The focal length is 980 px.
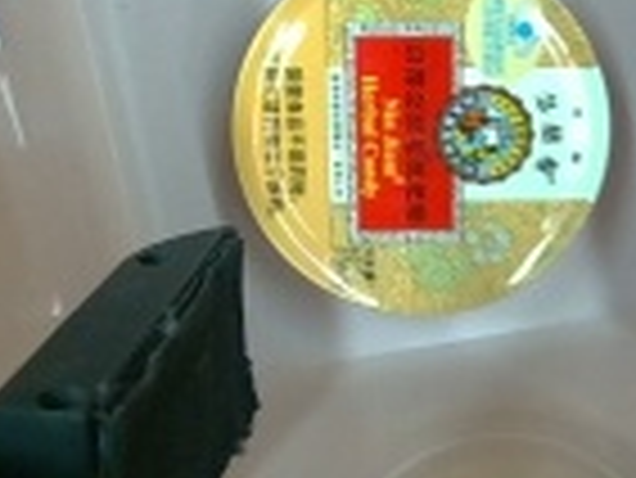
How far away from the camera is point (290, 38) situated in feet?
0.58

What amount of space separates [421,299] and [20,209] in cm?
8.9

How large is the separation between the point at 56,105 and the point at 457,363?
10.0cm

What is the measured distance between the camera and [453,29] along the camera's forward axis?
0.17 m

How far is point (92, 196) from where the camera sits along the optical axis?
0.702 ft

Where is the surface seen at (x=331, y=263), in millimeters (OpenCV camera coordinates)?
(3, 5, 184)

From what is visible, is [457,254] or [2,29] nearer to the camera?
[457,254]

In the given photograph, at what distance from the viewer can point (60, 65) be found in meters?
0.21

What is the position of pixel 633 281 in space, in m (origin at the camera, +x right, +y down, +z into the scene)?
(0.069, 0.009, 0.207)

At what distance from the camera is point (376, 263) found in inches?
7.22

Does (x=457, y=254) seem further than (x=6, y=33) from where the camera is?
No

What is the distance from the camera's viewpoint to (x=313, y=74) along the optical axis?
0.18 m

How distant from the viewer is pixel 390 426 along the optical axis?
0.22 metres

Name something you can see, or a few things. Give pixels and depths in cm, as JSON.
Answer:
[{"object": "round gold tin", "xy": [421, 119], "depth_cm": 17.7}]

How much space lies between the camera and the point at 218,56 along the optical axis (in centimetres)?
20.5

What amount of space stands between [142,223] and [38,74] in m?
0.04

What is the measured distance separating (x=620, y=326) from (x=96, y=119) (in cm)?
11.9
